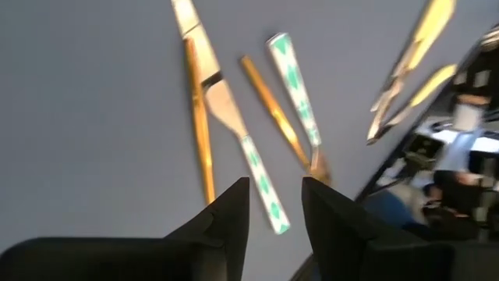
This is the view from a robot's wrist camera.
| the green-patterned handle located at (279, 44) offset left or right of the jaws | 1.0 centimetres right. |
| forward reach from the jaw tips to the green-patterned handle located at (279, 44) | 10.5 centimetres. |
